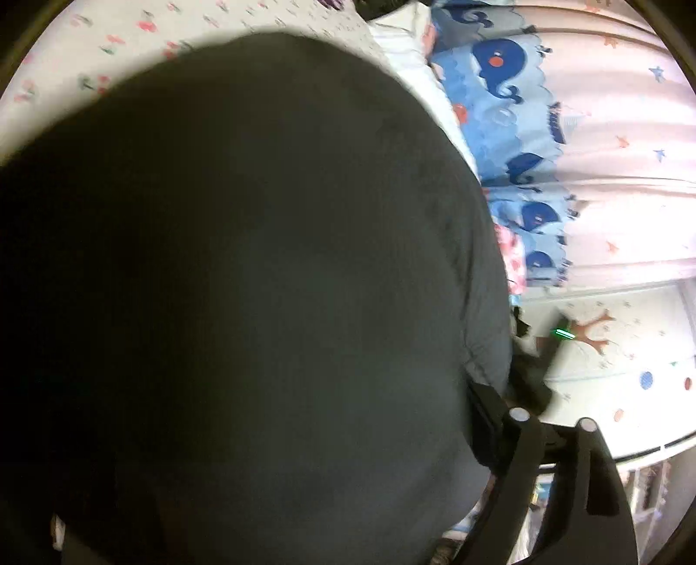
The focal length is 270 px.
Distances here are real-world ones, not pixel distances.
est. distance point (540, 149) to point (511, 264): 559 mm
point (536, 227) depth estimate: 1021 mm
estimated depth of point (522, 160): 918 mm
point (498, 117) ↔ point (516, 118) distance: 81 mm
front-most of point (498, 117), point (511, 264): point (498, 117)
